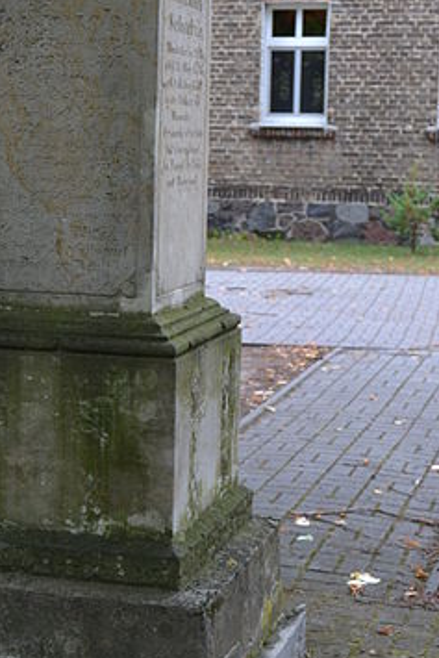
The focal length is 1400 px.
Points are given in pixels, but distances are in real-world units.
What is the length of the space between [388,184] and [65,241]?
18900 mm

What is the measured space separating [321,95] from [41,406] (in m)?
19.4

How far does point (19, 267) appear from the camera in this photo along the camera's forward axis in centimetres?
379

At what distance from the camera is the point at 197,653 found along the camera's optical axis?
3587mm

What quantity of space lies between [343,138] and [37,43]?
1900 cm

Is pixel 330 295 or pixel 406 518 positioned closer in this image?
pixel 406 518

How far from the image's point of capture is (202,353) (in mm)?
3889

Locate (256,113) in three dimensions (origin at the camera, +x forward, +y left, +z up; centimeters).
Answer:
(2269, -60, 347)

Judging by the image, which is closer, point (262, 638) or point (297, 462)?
point (262, 638)

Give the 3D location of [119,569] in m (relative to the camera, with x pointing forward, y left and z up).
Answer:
(3.71, 0.27, -0.64)

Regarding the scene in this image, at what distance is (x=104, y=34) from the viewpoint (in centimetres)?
361

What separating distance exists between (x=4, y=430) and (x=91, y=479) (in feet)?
0.90

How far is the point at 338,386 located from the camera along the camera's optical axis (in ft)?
33.8

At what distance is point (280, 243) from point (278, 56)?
3.03 metres

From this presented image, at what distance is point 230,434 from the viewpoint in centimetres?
430

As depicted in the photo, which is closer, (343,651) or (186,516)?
(186,516)

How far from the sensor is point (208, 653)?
11.8 feet

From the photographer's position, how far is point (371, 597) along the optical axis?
5659mm

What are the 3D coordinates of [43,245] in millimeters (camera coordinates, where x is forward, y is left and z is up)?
(3756, 475, 225)

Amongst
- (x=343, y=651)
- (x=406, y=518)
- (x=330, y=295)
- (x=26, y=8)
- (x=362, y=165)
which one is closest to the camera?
(x=26, y=8)

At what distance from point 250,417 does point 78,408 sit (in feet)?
17.8

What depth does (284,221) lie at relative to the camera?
2291 cm

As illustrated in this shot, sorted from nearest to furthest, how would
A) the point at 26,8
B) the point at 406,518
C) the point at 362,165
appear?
the point at 26,8
the point at 406,518
the point at 362,165
